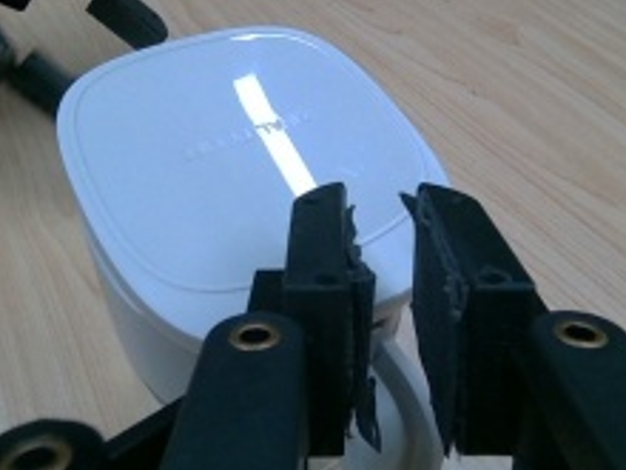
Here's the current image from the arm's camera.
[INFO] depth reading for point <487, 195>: 29.9 cm.
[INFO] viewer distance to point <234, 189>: 12.8 cm.
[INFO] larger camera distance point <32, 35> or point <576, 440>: Point <32, 35>.
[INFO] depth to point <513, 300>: 7.5 cm.
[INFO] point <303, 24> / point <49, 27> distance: 16.1 cm.
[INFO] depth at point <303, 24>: 40.1 cm.
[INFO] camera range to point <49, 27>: 38.7 cm.
